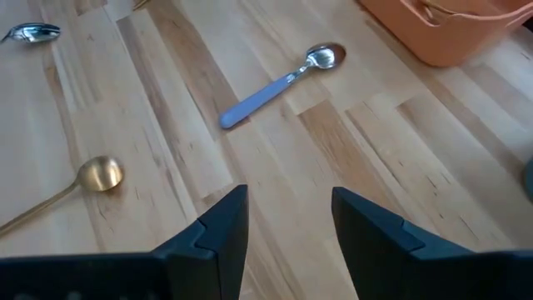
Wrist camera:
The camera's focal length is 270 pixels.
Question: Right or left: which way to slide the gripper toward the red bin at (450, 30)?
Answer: Right.

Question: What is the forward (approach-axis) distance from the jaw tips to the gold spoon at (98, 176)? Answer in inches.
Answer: Roughly 5.7in.

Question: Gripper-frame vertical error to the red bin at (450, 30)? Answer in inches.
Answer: Up: 2.8in.

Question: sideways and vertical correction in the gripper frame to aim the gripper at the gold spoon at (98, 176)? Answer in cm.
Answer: Left: 18.5cm and down: 6.3cm.

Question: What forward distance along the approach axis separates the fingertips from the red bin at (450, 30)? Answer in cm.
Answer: Roughly 15.9cm.

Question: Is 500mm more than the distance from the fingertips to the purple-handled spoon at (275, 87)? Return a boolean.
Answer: True

